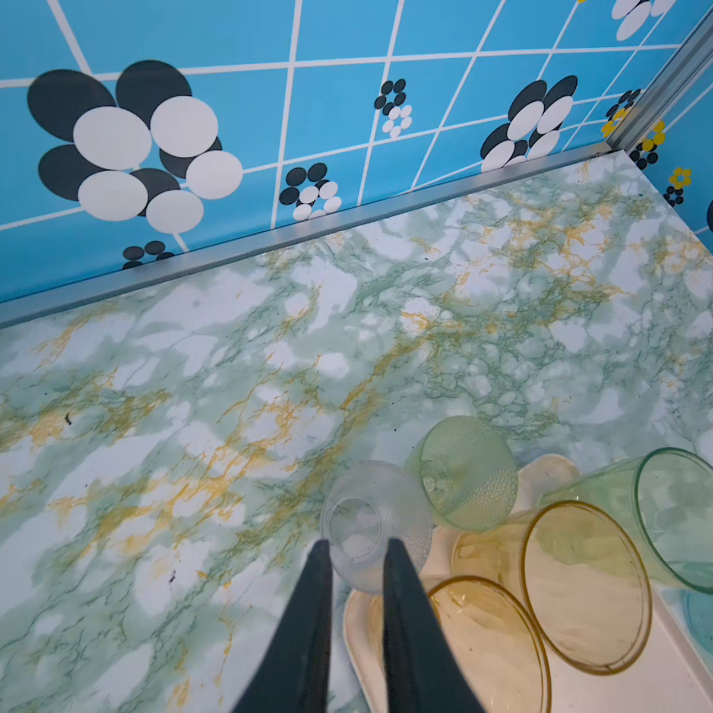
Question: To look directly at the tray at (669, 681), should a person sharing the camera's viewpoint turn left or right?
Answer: right

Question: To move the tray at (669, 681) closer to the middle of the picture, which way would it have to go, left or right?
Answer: left

